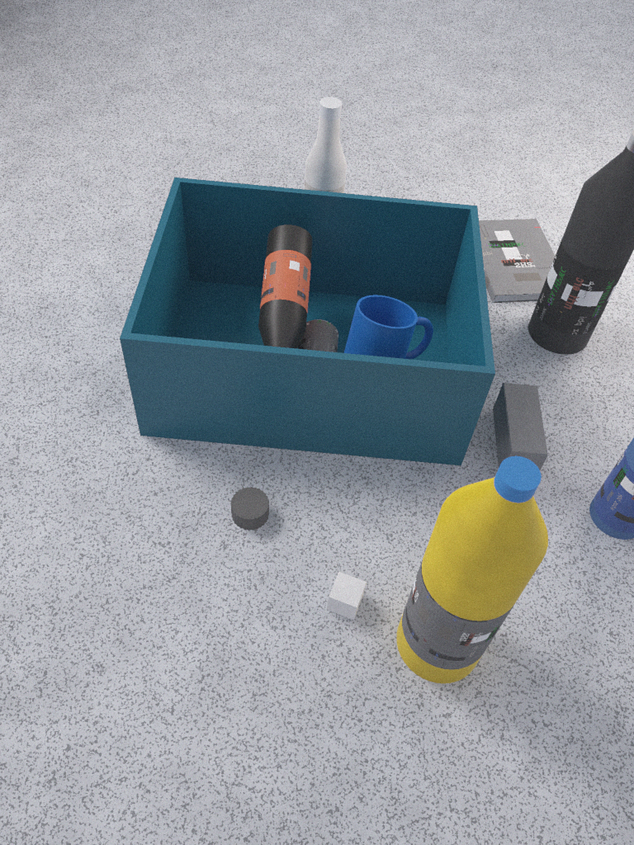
Compare the book at pixel (514, 259) with the block at pixel (519, 424): which one is closer to the camera?
The block.
Who's closer to the camera, the bottle at pixel (286, 286) or the cube at pixel (346, 595)?
The cube.
Where along the depth axis is the surface at (145, 325), counting from the camera, in centimeters?
84.6 cm.
If I'm looking through this camera, how far away is the surface at (350, 296), in centimeters?
108.7 cm.
Who is nearer to the camera, the surface at (328, 209) or the surface at (17, 7)?
The surface at (328, 209).
In terms of distance to the camera, which is greater: the surface at (245, 241) or the surface at (166, 397)?
The surface at (245, 241).
